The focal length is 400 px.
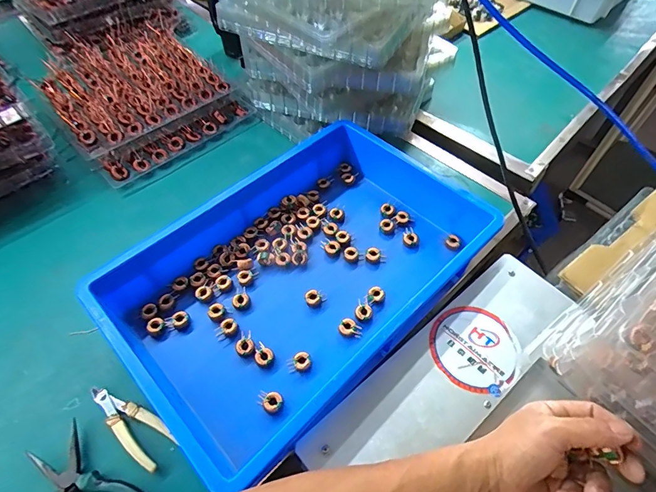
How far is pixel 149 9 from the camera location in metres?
0.810

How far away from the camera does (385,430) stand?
0.386 metres

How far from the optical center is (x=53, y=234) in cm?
57.9

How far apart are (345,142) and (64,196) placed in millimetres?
449

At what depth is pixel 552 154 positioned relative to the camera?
66.5cm

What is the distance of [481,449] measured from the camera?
13.09 inches

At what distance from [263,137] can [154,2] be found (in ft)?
1.433

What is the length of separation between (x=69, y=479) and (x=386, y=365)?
33.3cm

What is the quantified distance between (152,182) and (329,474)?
519mm

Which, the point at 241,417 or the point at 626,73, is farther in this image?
the point at 626,73

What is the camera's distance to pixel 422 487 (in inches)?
12.40

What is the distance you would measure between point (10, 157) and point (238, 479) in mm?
528

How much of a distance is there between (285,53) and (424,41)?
22.8cm

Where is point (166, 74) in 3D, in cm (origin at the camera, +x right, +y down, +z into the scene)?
(-30.1, -32.0, 73.8)

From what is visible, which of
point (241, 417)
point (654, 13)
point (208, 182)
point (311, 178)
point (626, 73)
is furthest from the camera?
point (654, 13)

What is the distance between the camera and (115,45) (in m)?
0.748

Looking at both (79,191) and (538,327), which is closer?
(538,327)

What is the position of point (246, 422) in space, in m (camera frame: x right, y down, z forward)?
(-0.087, 0.188, 0.423)

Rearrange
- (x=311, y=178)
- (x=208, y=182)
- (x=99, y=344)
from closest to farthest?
(x=99, y=344) → (x=311, y=178) → (x=208, y=182)

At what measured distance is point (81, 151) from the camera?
24.31 inches

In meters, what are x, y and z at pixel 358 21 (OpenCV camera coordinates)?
(0.041, -0.309, 0.542)

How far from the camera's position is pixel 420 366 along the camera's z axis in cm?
42.4
